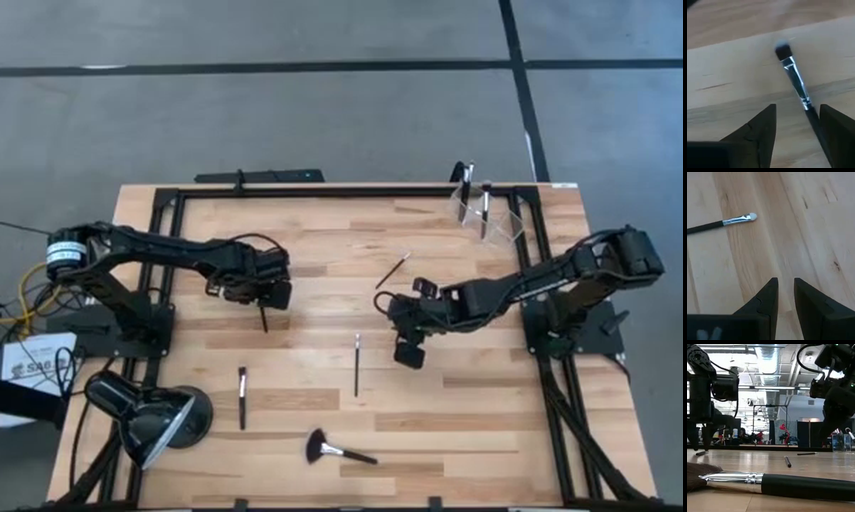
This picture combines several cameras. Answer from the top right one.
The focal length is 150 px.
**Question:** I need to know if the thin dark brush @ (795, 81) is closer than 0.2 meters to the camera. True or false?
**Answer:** True.

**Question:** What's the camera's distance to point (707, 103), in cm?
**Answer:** About 12.4 centimeters.

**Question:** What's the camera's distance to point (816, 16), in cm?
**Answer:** About 10.3 centimeters.

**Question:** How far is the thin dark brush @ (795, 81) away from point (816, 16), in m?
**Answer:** About 0.048 meters.

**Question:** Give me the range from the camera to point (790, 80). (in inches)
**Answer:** About 4.5 inches.

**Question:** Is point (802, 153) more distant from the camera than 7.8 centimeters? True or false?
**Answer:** True.

